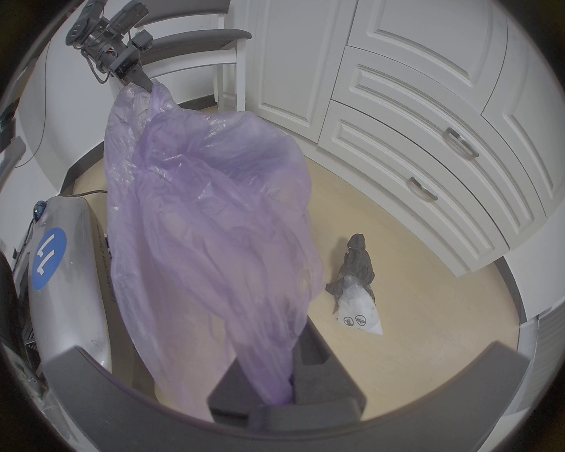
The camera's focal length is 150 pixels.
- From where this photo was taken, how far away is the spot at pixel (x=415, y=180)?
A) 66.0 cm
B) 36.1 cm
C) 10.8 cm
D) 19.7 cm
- B) 36.1 cm
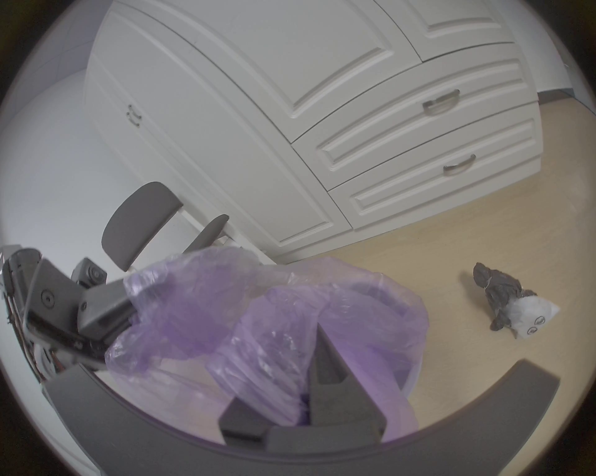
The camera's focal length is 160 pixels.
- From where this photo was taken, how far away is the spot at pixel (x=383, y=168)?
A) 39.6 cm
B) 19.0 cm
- A) 39.6 cm
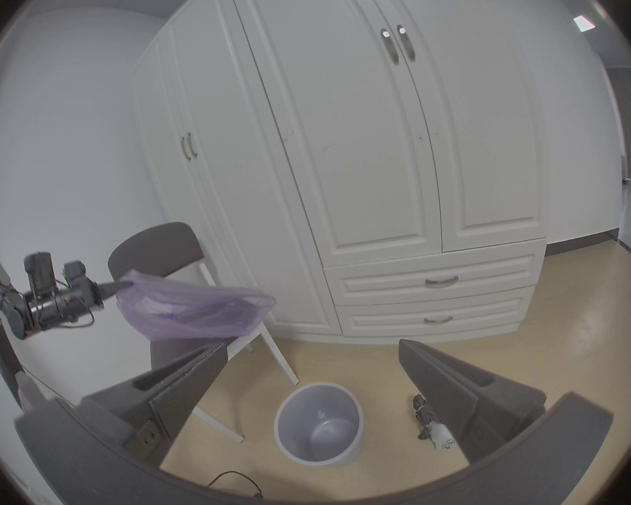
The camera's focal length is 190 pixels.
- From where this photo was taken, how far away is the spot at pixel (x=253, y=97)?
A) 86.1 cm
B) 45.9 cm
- B) 45.9 cm
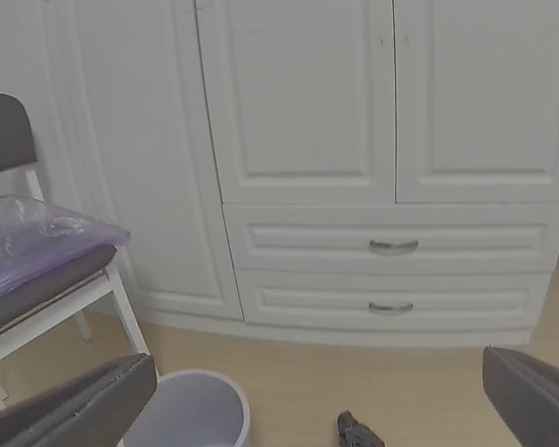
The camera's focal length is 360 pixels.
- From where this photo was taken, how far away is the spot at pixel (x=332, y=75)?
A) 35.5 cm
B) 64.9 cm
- B) 64.9 cm
